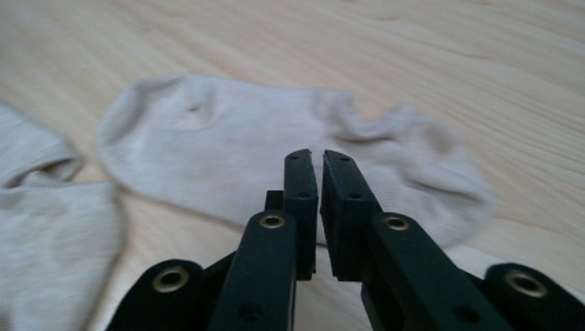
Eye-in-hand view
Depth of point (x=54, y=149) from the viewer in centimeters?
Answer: 14.0 cm
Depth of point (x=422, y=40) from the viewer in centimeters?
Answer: 19.4 cm
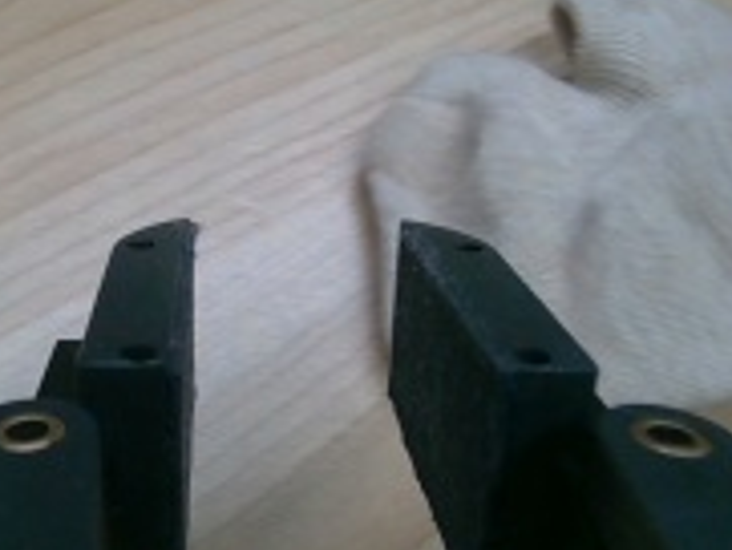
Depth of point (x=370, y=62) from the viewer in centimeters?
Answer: 18.7 cm
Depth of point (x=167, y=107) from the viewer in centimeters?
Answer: 16.8 cm
